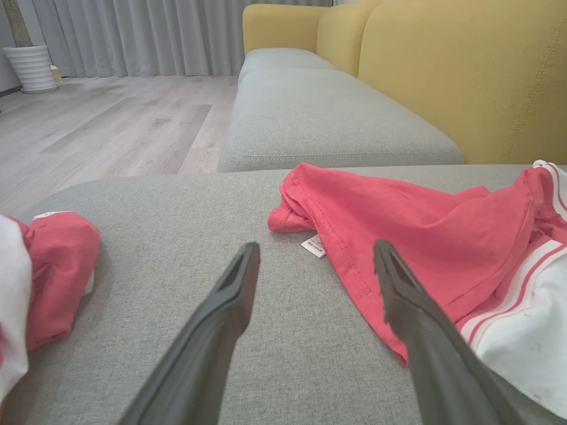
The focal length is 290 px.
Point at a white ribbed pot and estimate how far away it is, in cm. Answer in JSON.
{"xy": [29, 58], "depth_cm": 233.2}
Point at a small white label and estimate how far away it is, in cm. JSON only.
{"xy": [313, 245], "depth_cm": 27.3}
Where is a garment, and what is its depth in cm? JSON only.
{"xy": [531, 257], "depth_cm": 22.2}
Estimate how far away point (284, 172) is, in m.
0.444
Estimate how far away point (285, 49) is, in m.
2.284
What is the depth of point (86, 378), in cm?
17.4
